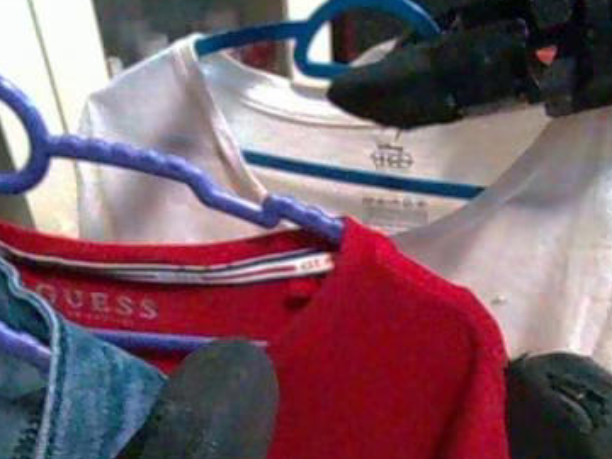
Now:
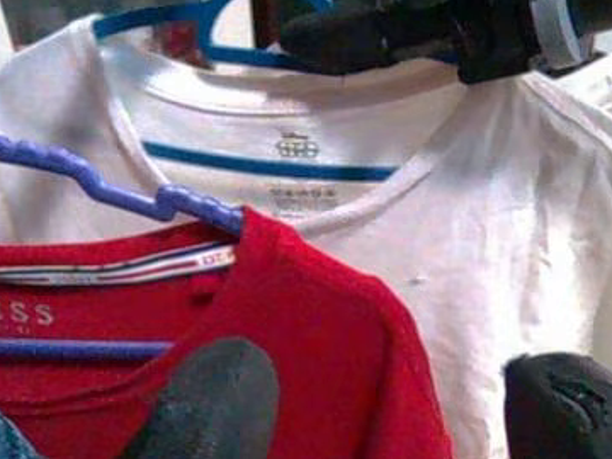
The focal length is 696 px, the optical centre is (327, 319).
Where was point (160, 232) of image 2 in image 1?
[262, 237]
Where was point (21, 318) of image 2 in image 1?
[126, 311]
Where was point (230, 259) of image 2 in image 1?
[327, 265]
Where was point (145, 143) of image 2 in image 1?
[244, 152]
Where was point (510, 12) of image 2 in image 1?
[611, 39]
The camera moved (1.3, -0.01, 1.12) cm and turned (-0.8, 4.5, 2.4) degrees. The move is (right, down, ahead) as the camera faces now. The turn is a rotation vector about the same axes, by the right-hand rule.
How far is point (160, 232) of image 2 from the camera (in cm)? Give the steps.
Same point in image 1: (262, 237)
Lens distortion: small
Corrected for the turn = (262, 237) rotated by (0.8, -4.5, -2.4) degrees = (203, 230)
Disparity in x = 203 - 160 = 43 px
Pixels from centre = 203 - 327 = -124 px
Depth = (focal length * move right - pixels from centre * move ahead) / disparity = (696 * 1.3 - (-124) * 1.12) / 43 = (904.8 - (-138.88)) / 43 = 1043.68 / 43 = 24.3 cm
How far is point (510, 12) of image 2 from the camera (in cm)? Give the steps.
Same point in image 1: (611, 39)
Lens distortion: small
Corrected for the turn = (611, 39) rotated by (0.8, -4.5, -2.4) degrees = (539, 25)
Disparity in x = 539 - 510 = 29 px
Pixels from centre = 539 - 327 = 212 px
Depth = (focal length * move right - pixels from centre * move ahead) / disparity = (696 * 1.3 - 212 * 1.12) / 29 = (904.8 - 237.44) / 29 = 667.36 / 29 = 23.0 cm
